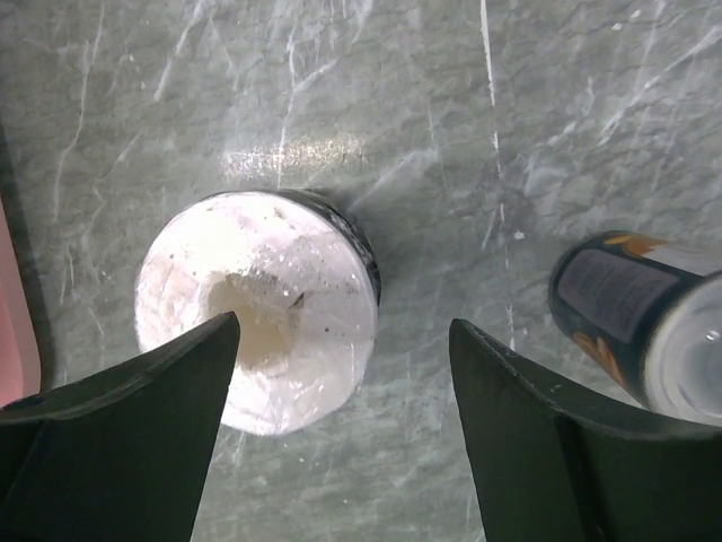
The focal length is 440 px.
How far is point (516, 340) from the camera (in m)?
0.28
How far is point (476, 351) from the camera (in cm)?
11.5
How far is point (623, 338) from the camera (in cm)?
18.1
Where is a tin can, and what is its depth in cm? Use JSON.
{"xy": [635, 298], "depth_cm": 18.2}
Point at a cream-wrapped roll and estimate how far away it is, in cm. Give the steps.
Location: (254, 254)
Opposite edges: (168, 224), (352, 390)
Apparent size = sqrt((352 - 168)^2 + (390 - 224)^2) = 248 px
Real size: about 9.3 cm
Distance from the camera = focal length * real size / apparent size = 440 * 9.3 / 248 = 16.5 cm
